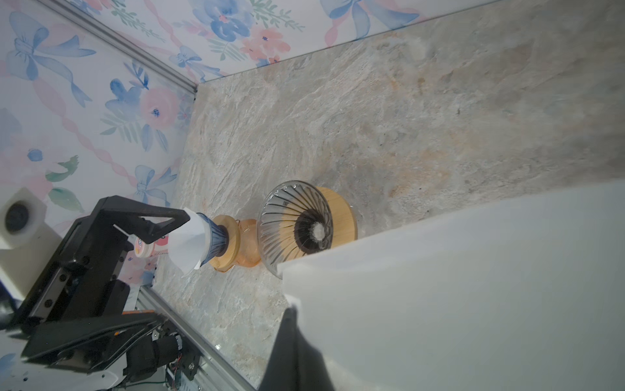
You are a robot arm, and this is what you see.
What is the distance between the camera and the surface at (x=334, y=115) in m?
Roughly 0.46 m
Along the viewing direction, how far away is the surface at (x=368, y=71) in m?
Roughly 0.43 m
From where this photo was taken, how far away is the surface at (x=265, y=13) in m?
Roughly 0.47 m
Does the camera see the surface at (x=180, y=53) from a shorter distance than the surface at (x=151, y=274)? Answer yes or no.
Yes
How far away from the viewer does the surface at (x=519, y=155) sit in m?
Roughly 0.29 m
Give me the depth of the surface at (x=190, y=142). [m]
Roughly 0.77 m
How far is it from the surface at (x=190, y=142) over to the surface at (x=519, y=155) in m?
Roughly 0.83 m
